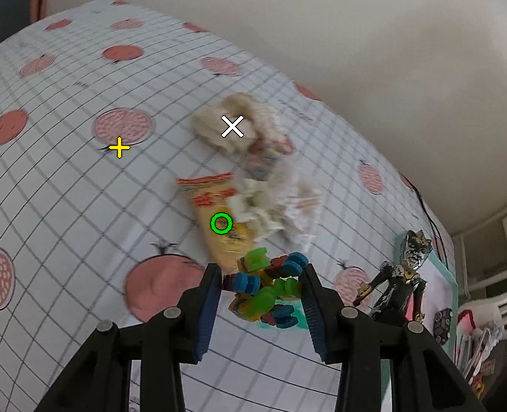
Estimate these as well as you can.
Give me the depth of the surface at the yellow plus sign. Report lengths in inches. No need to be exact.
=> It's about 8 inches away.
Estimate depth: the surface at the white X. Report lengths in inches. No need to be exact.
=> Roughly 9 inches.
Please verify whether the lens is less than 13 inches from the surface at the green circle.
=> Yes
